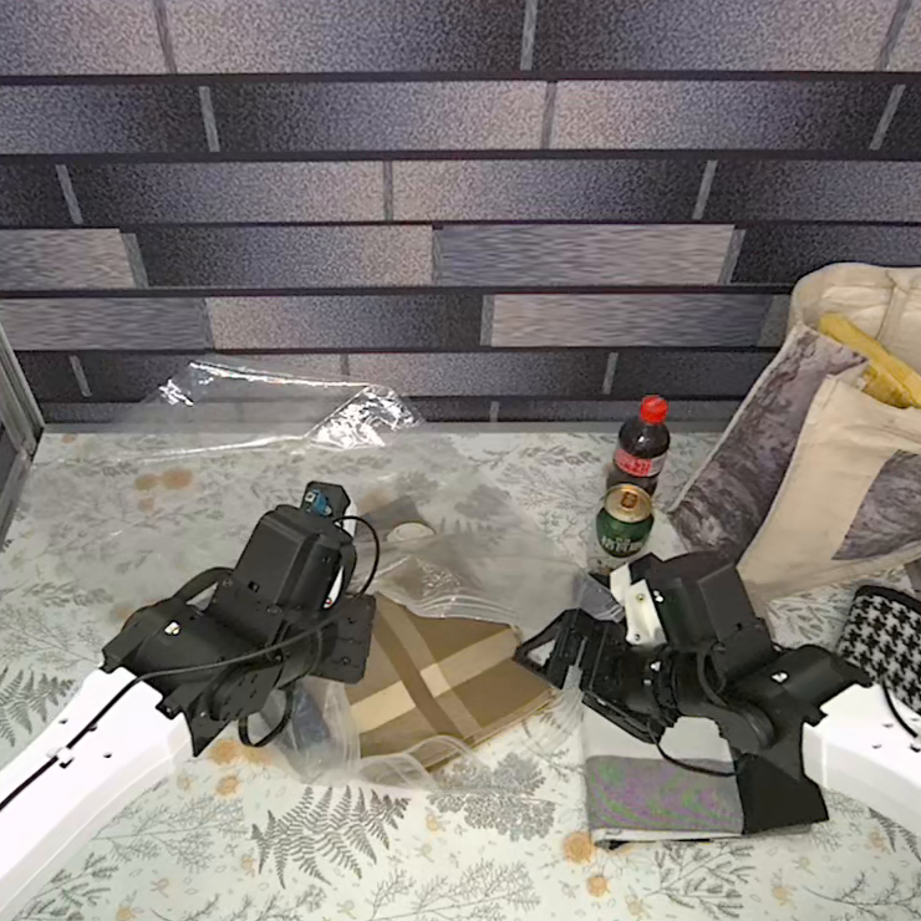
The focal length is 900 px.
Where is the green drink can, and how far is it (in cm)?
(626, 517), 100.5 cm
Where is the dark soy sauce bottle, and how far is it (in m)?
(641, 453), 1.081 m
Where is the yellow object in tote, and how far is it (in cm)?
(880, 375), 93.3 cm
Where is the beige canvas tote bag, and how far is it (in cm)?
(901, 396), 92.1 cm
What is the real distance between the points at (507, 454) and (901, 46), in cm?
61.4
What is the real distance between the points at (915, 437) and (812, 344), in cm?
13.6
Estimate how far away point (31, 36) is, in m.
0.87
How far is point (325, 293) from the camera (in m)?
1.11
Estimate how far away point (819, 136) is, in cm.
96.8
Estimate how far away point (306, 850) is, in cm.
87.5
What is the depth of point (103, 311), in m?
1.13
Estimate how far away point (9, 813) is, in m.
0.45
